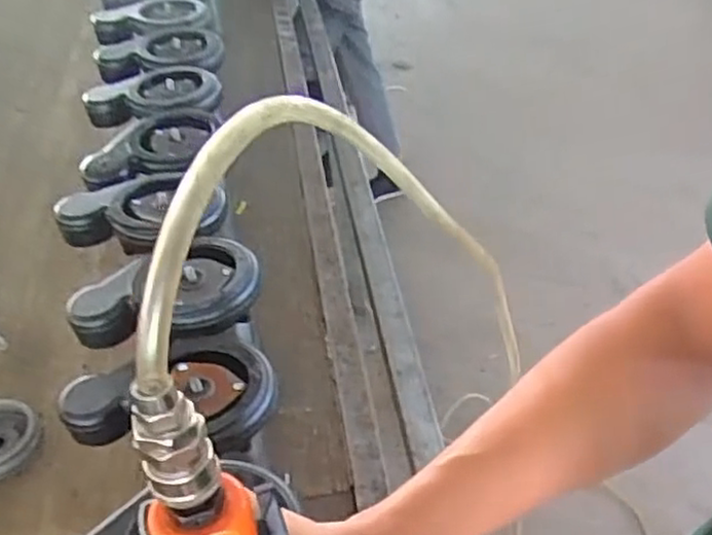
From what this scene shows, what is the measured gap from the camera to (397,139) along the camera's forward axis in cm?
240.7

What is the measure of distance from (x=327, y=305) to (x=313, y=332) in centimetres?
4.7

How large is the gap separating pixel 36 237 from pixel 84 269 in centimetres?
10.1

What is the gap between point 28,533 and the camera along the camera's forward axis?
68.7cm

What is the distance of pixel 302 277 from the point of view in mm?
998

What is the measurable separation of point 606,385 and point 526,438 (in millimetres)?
56

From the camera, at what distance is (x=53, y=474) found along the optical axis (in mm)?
741

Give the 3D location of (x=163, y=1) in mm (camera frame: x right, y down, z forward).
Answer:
(-297, -411, 1227)

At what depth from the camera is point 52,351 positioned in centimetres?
86.7

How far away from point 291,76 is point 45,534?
1122 mm

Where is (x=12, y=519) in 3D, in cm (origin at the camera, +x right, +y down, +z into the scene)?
(-33.6, 25.1, 70.3)

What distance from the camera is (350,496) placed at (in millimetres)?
692

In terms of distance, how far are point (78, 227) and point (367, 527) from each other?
0.548 metres

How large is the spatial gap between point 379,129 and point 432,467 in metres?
2.000

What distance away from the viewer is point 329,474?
2.336ft

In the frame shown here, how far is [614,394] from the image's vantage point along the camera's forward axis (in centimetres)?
37.3

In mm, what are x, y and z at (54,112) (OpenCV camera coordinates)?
(-526, -262, 1362)

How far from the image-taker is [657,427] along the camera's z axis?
1.233 feet
